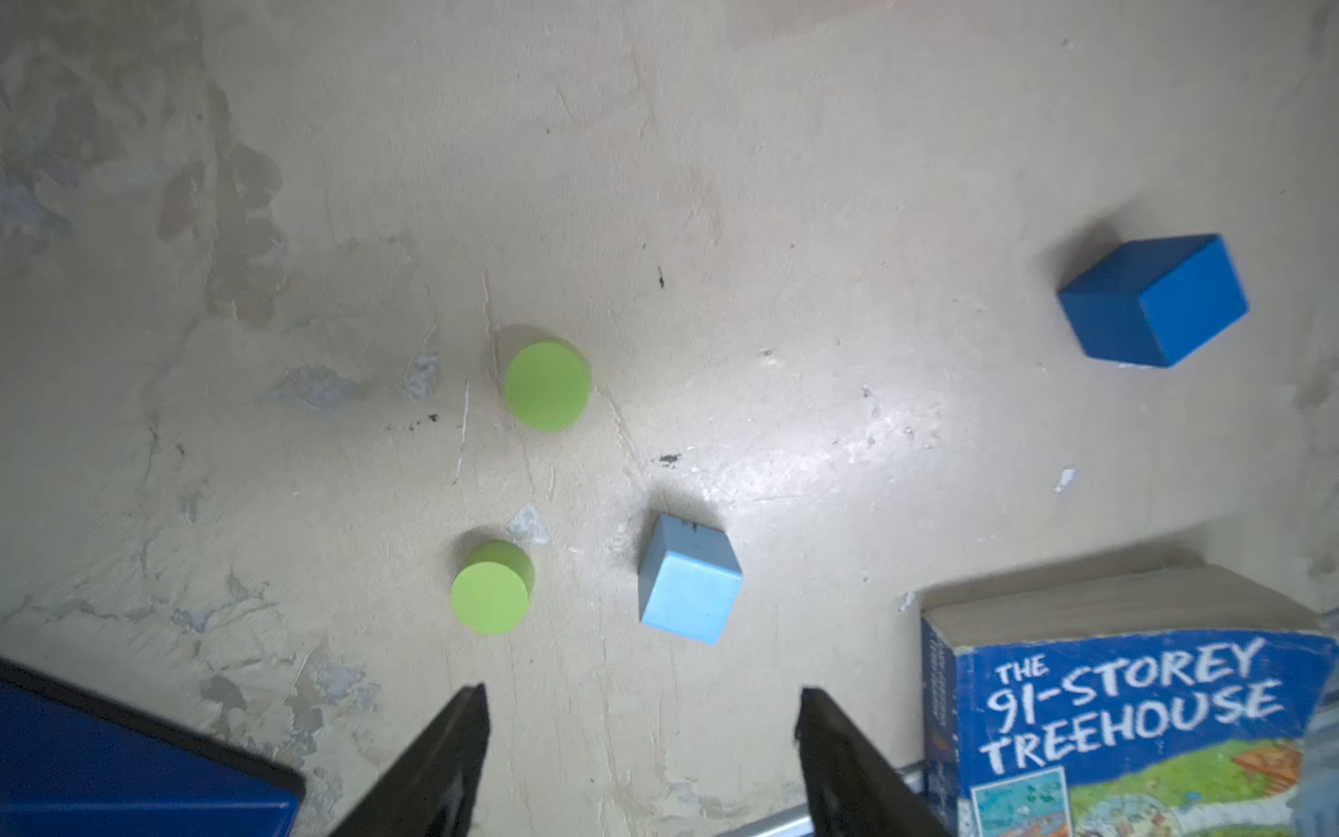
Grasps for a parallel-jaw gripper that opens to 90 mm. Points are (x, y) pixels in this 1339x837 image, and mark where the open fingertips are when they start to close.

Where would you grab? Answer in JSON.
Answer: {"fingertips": [[499, 333], [605, 427]]}

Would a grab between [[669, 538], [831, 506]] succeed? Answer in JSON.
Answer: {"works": false, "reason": "finger_hits_object"}

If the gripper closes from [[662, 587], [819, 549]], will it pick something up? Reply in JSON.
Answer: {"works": false, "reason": "finger_hits_object"}

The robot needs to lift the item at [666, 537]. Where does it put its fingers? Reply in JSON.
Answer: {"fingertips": [[623, 543], [744, 582]]}

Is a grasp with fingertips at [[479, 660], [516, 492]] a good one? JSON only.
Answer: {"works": true}

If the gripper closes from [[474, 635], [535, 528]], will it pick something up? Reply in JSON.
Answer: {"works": true}

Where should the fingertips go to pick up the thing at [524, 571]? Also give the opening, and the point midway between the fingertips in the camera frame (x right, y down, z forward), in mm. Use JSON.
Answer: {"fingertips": [[439, 553], [556, 604]], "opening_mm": 51, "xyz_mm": [-60, 68, 194]}

